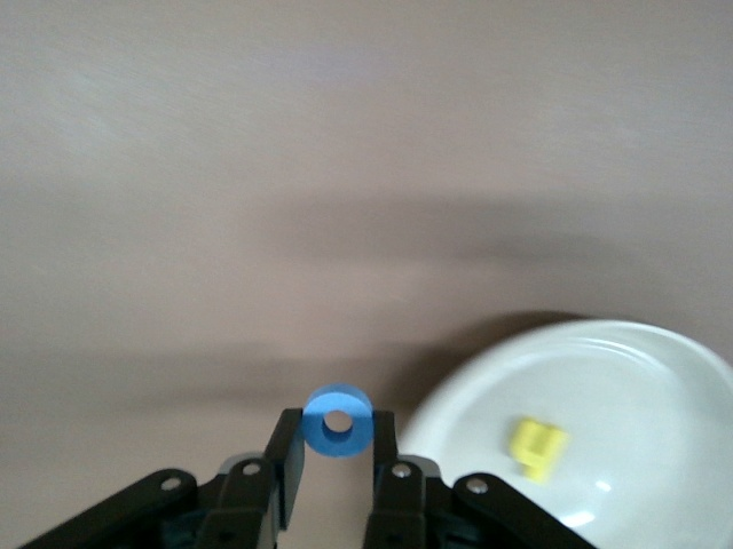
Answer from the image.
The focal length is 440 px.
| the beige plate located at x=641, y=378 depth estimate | 23 centimetres. |
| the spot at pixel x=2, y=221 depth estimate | 20 centimetres. |
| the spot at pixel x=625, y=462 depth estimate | 25 centimetres. |
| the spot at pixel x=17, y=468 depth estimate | 22 centimetres. |
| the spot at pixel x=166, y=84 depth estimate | 19 centimetres. |
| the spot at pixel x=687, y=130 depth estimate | 21 centimetres. |
